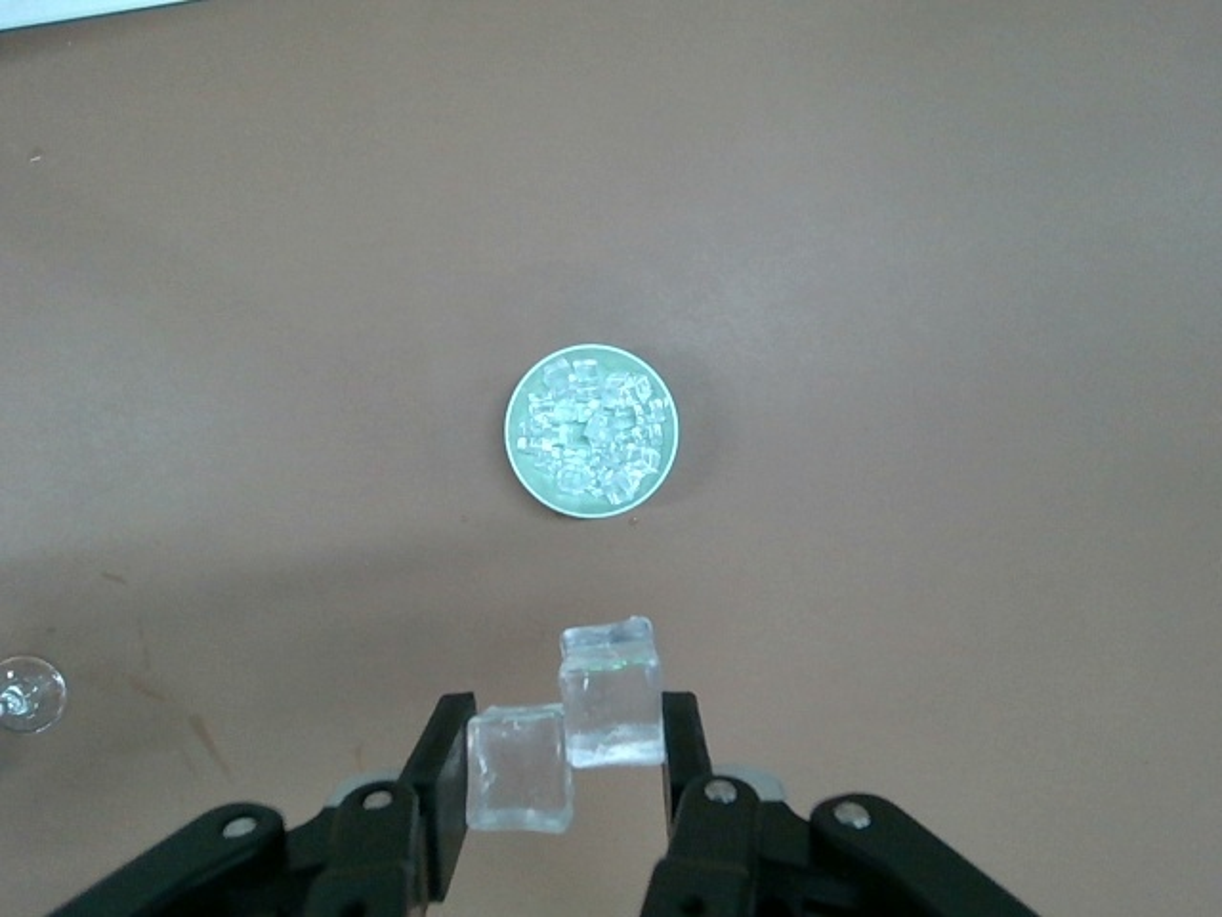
the green bowl physical width: 0.137 m
nearer the camera, the green bowl or the ice at (520, 778): the ice
